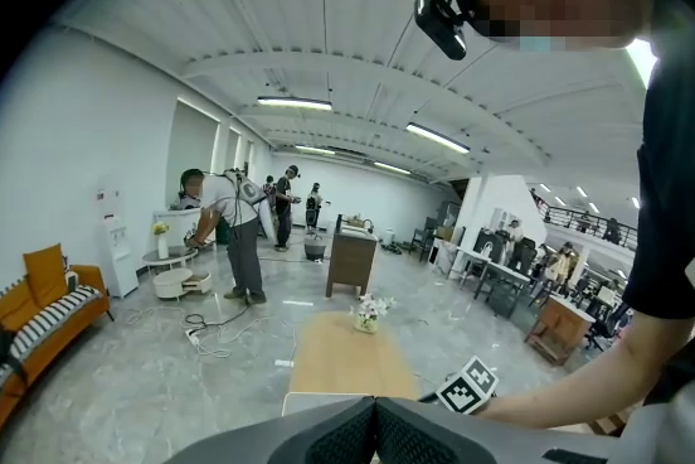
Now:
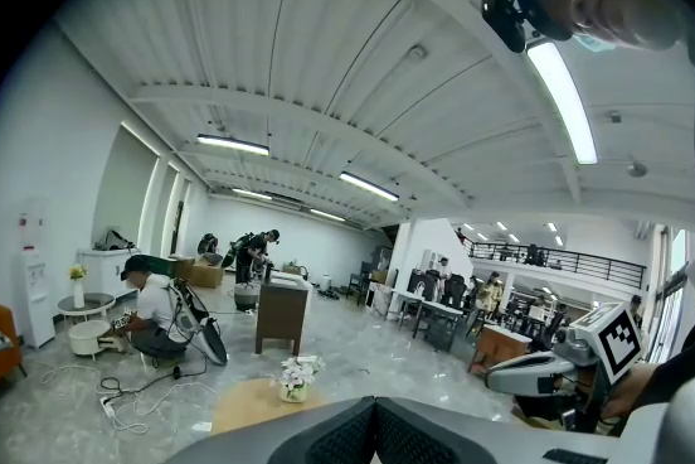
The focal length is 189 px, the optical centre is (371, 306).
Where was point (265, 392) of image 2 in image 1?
[341, 321]
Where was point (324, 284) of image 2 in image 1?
[387, 239]
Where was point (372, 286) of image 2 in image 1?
[436, 243]
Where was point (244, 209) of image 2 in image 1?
[308, 165]
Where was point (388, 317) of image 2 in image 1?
[450, 275]
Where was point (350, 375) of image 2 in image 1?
[410, 323]
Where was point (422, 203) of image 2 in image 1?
[495, 157]
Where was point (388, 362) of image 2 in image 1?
[447, 318]
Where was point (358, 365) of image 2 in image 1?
[418, 316]
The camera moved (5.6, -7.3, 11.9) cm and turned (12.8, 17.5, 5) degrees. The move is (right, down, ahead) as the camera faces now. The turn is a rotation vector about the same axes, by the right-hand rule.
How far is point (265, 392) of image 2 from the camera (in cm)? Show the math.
Match in image 1: (341, 321)
Lens distortion: too large to triangulate
Estimated depth ≈ 78.4 cm
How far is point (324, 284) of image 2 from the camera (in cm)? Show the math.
Match in image 1: (387, 239)
Lens distortion: small
Without the rotation = (387, 239) rotated by (-12.8, -17.5, -5) degrees = (325, 284)
Shift in x = 325 - 324 = 1 px, too small to triangulate
Estimated depth ≈ 591.8 cm
